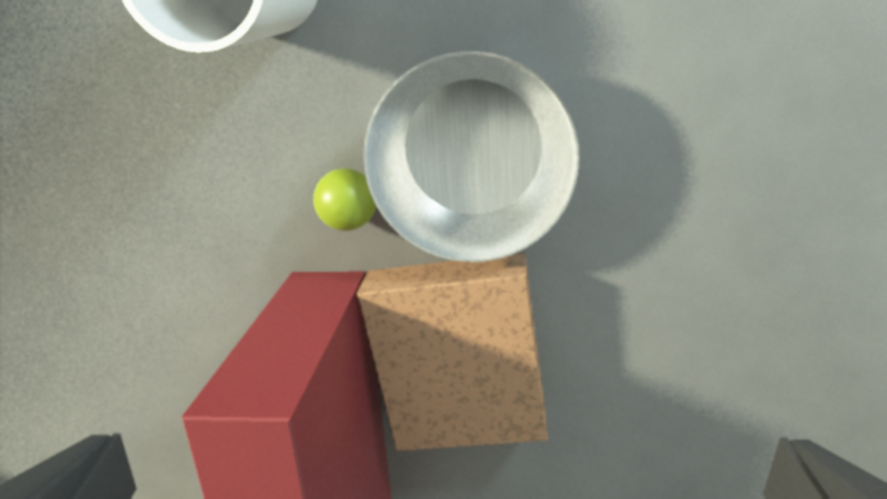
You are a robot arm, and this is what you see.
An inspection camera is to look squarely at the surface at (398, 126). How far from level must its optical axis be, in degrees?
approximately 39 degrees
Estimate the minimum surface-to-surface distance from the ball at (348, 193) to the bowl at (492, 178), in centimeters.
approximately 0.6 centimeters
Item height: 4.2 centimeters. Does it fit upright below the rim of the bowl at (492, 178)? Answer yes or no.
no
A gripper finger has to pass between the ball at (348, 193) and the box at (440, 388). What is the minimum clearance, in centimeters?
approximately 2.8 centimeters
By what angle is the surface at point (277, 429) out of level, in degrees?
approximately 1 degree
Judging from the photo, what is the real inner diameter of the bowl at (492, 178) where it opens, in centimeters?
approximately 8.7 centimeters
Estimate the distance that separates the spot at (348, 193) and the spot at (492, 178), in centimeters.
approximately 6.6 centimeters
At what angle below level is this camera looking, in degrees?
approximately 66 degrees
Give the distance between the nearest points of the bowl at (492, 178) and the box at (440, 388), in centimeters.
approximately 1.1 centimeters
